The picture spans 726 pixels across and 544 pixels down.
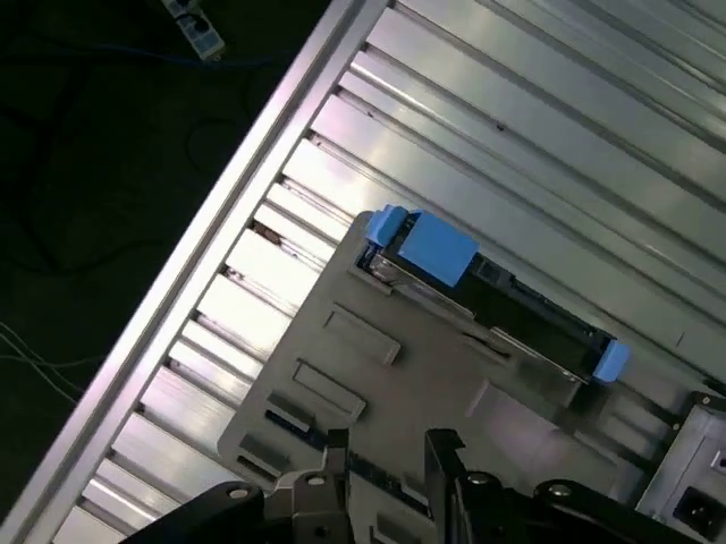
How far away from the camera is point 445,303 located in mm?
191

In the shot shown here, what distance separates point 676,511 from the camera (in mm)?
308

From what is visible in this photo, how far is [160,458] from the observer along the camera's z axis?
32.8 cm

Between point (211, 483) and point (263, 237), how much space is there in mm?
184

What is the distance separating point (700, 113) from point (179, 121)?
1.126 meters

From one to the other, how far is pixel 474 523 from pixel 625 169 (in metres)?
0.330

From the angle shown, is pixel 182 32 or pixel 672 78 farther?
pixel 182 32

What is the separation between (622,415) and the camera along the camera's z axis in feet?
1.088

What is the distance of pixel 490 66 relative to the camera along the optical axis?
34.4 cm

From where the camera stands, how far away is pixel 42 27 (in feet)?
3.746

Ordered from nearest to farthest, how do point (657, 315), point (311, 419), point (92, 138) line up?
point (311, 419) < point (657, 315) < point (92, 138)

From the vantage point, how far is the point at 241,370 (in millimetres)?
332

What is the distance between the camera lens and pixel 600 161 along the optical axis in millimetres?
338

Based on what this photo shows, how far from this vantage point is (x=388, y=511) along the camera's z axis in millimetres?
319

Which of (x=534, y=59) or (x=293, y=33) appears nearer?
(x=534, y=59)

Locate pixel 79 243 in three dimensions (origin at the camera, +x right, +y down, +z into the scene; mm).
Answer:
(-720, -87, 1147)

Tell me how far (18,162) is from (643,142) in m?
1.368

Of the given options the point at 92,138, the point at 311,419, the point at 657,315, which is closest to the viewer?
the point at 311,419

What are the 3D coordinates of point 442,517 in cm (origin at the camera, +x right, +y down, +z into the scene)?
(2.2, 6.4, 11.9)

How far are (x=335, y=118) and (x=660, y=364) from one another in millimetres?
305

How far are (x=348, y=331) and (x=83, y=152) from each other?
1146mm

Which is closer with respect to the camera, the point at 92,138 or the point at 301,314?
the point at 301,314

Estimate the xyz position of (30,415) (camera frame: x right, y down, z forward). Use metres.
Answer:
(-0.850, 0.357, 1.146)
